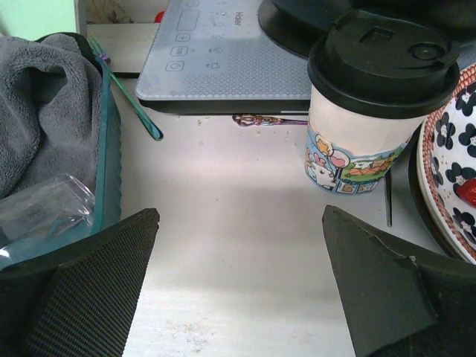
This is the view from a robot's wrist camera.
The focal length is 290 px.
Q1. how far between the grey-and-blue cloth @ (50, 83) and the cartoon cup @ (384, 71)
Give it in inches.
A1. around 10.1 inches

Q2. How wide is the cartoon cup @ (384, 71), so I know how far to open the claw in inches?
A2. around 3.3 inches

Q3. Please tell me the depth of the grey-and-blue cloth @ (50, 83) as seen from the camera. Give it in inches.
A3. around 9.6 inches

